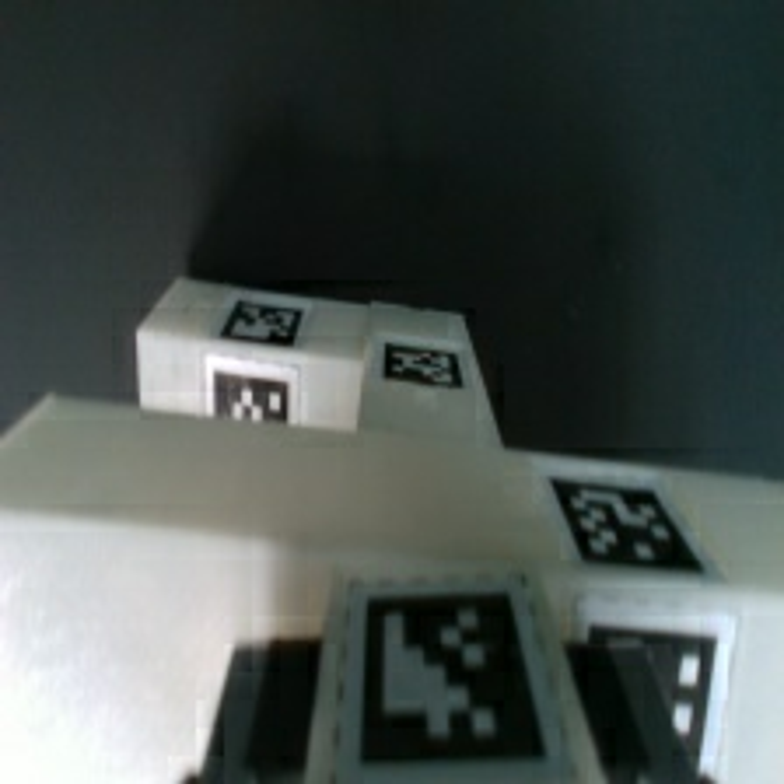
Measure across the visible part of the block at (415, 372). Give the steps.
Real size ≈ 2.6 cm
Endpoints: (370, 367), (481, 381)
Apparent size = √((481 - 370)² + (381 - 367)²) = 112 px
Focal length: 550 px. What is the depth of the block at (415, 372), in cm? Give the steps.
Distance = focal length × real size / apparent size = 550 × 2.6 / 112 = 12.8 cm
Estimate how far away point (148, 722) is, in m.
0.090
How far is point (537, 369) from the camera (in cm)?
18.2
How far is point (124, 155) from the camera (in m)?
0.172
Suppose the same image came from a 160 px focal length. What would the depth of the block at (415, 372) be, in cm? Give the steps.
Distance = focal length × real size / apparent size = 160 × 2.6 / 112 = 3.7 cm
